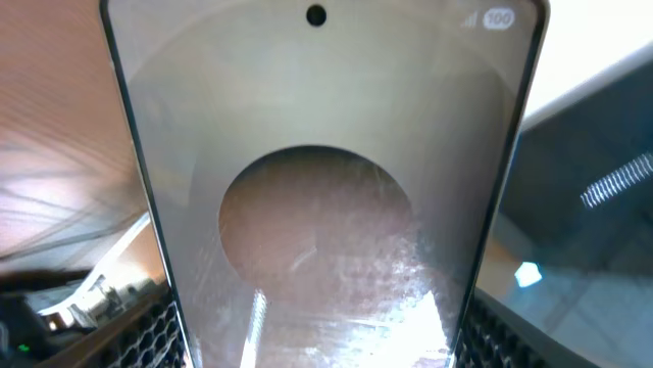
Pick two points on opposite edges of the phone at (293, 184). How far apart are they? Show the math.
Actual span ≈ 7.8 cm
Edges: (144, 184), (501, 184)
Apparent span = 501 − 144 = 357 px
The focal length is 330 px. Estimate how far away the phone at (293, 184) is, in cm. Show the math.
Distance = focal length × actual span ÷ apparent span = 330 × 7.8 ÷ 357 = 7.2 cm
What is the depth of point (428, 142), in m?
0.068
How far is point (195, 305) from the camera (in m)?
0.087
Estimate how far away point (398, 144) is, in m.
0.069
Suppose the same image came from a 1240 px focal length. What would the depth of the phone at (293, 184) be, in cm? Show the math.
Distance = focal length × actual span ÷ apparent span = 1240 × 7.8 ÷ 357 = 27.1 cm
